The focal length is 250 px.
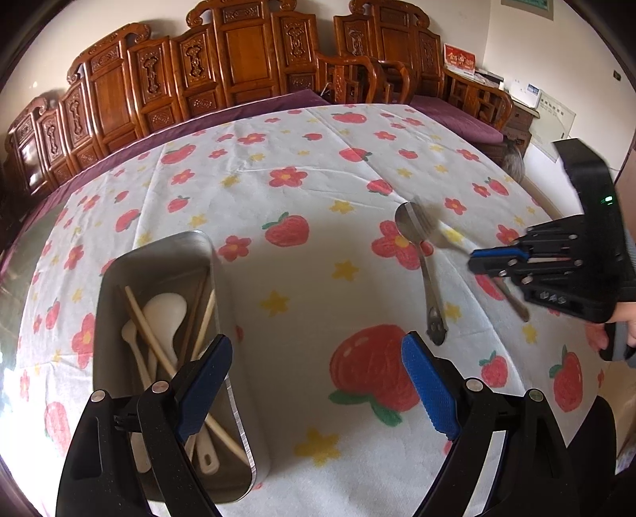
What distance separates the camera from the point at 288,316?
0.207m

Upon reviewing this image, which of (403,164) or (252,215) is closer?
(252,215)

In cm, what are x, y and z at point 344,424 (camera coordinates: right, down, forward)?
(2.0, 11.4, 15.5)

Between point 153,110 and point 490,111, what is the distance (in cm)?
169.9

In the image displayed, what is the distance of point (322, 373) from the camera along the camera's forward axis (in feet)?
0.585

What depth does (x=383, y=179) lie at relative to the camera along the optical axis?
0.324 m

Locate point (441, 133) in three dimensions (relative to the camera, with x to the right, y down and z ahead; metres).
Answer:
(0.293, -0.326, 0.458)

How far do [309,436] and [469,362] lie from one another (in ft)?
0.491

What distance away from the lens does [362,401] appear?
0.539ft

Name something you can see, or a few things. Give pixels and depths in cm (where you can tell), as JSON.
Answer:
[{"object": "metal tray", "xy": [223, 302]}, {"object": "metal spoon", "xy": [421, 263], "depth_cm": 23.8}]

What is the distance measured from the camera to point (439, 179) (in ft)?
1.093

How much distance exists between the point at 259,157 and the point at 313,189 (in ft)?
0.443

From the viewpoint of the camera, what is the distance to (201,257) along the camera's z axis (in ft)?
0.704

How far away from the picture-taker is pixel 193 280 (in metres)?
0.224

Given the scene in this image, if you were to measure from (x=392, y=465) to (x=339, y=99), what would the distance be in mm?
1094

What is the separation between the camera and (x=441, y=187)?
1.049 feet

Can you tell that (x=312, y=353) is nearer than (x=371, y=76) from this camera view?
Yes
